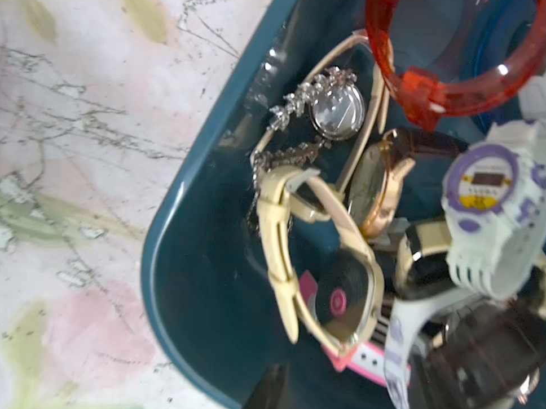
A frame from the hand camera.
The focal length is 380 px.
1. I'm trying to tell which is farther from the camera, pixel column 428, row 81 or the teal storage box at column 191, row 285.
The farther one is the teal storage box at column 191, row 285.
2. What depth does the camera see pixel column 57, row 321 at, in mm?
Its depth is about 249 mm.
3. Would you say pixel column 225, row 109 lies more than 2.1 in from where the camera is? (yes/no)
Yes
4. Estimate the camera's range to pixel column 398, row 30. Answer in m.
I'd estimate 0.154 m.
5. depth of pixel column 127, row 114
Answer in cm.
19.8 cm from the camera.
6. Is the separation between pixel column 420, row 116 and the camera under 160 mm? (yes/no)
Yes
